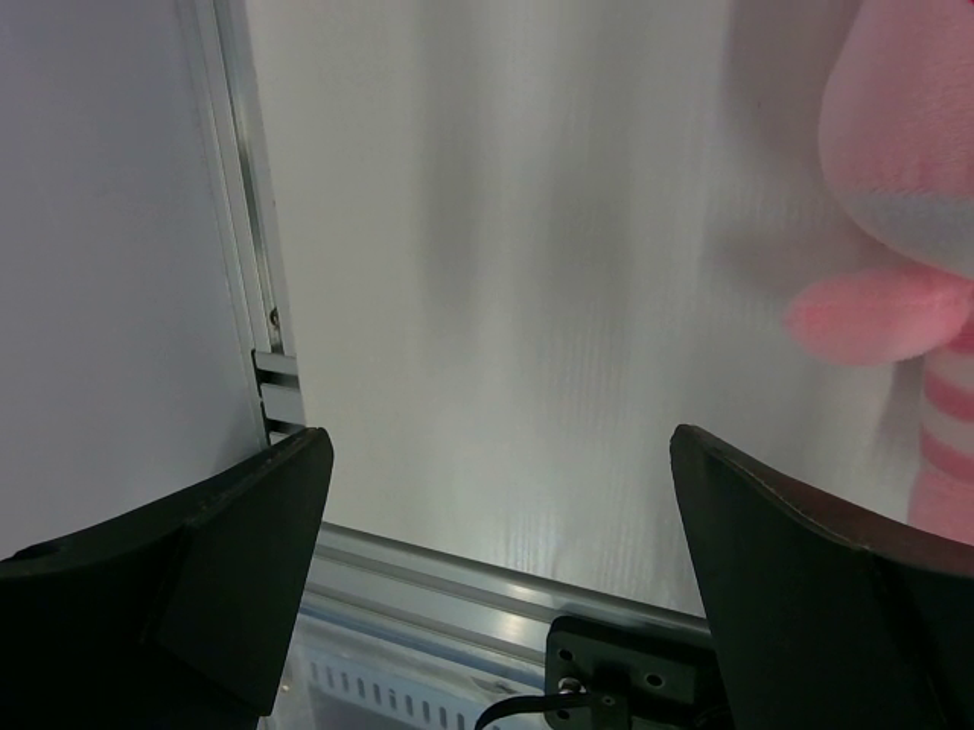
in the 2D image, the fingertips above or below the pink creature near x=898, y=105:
below
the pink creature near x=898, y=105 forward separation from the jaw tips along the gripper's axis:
2.7 centimeters
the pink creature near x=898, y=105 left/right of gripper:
right
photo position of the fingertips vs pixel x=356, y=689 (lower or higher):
higher
